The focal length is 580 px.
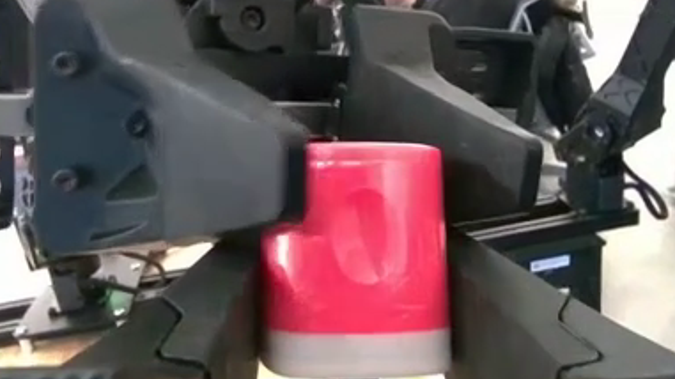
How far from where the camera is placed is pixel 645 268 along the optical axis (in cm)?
227.3

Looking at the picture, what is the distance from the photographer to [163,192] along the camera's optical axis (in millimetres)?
100

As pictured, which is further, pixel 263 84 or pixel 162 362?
pixel 263 84

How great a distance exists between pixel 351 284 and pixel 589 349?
0.031m

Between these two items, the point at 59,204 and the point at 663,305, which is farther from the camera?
the point at 663,305

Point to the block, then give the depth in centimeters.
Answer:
[355,261], 8.3 centimeters

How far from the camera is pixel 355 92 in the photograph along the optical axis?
137 mm

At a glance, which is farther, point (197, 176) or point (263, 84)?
point (263, 84)

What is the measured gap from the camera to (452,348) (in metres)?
0.091

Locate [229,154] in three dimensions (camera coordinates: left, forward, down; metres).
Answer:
(0.017, 0.088, -0.005)

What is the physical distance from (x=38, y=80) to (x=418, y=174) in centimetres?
7.8

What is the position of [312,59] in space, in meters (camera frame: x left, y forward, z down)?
(0.008, 0.166, -0.038)

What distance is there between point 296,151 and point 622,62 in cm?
66.0

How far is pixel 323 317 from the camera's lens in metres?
0.083

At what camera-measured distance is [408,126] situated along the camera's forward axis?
11.8 centimetres

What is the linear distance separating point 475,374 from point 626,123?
635mm

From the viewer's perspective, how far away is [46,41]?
0.372 ft

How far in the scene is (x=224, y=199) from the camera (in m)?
0.088
